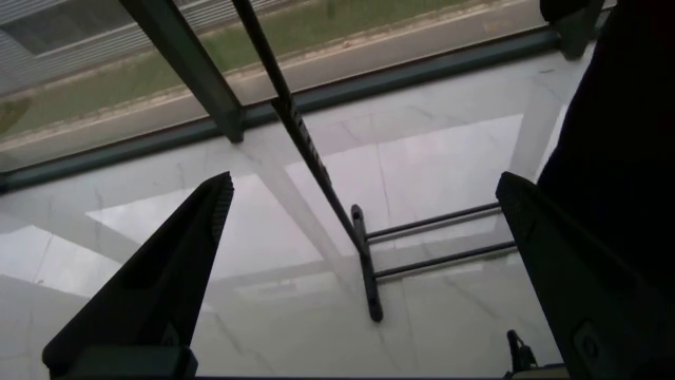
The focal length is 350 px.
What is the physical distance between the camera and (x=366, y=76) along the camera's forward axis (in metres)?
1.61

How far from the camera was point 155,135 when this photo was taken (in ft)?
5.48

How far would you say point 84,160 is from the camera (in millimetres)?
1723

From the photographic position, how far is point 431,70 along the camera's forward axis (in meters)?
1.58

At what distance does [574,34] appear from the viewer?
1378 millimetres

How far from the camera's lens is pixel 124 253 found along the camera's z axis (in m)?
1.46

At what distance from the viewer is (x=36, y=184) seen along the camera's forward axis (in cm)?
178.1

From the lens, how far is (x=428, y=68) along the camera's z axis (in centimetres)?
158.7

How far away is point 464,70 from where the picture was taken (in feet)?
5.25
